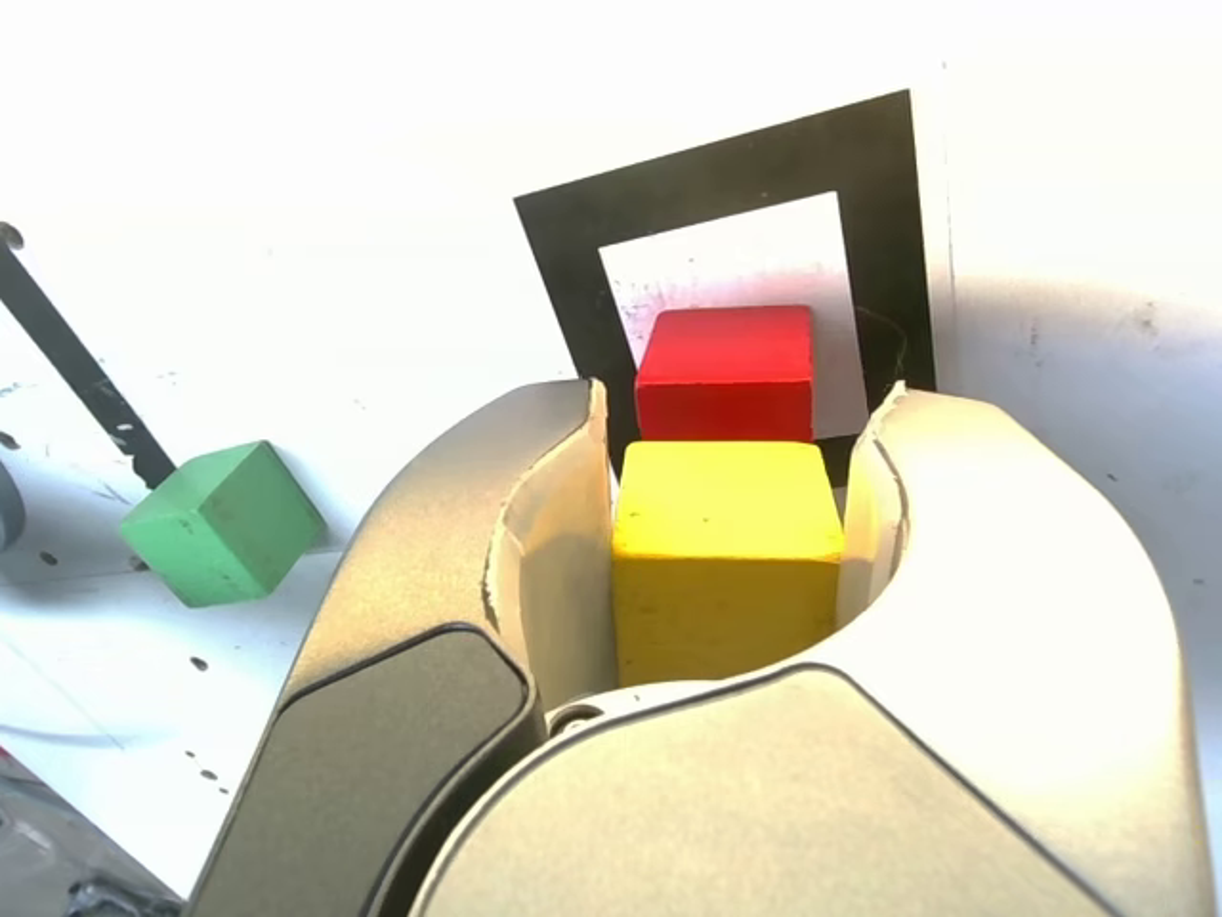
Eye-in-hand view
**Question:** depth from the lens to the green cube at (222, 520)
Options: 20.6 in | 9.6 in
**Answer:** 9.6 in

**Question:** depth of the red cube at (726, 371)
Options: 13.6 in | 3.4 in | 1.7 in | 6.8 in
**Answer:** 6.8 in

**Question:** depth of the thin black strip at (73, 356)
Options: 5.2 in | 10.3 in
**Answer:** 10.3 in

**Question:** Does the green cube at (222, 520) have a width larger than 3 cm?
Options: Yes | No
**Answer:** Yes

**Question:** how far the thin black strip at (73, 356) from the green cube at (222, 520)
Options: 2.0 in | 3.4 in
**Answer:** 3.4 in

